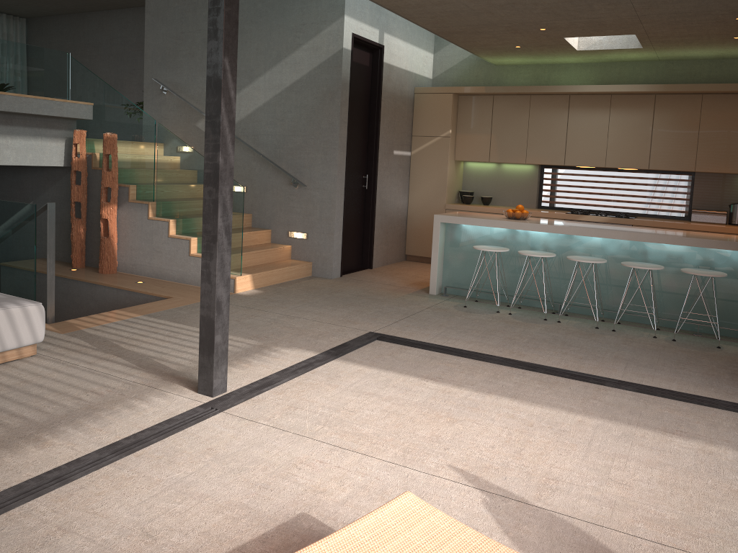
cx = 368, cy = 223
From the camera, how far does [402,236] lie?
9.41m

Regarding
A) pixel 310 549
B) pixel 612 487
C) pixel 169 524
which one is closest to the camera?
pixel 310 549

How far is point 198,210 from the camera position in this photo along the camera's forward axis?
6.97 meters

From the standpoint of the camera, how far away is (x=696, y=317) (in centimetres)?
602

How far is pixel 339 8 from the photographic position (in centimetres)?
749

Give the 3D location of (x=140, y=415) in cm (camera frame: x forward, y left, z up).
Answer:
(346, 124, -105)

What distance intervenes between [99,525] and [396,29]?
738 cm

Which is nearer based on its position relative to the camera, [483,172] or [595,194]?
[595,194]

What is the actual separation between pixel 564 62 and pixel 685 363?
5052 mm

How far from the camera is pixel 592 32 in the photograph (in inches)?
270

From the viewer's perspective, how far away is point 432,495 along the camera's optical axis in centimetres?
283

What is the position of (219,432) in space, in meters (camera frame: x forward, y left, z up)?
(3.35, 0.79, -1.10)

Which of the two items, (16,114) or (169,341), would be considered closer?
(169,341)

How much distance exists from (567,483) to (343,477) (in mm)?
1054

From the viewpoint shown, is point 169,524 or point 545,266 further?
point 545,266

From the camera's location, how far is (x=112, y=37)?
13178 mm

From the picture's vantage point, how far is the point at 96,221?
7655mm

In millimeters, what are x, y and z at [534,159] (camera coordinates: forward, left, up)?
(8761, -2275, 876)

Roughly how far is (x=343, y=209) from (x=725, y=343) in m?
4.29

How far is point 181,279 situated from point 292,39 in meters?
3.20

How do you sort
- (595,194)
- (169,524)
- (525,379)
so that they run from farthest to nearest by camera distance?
(595,194)
(525,379)
(169,524)

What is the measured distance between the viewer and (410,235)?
31.1 feet

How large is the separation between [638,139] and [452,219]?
295cm
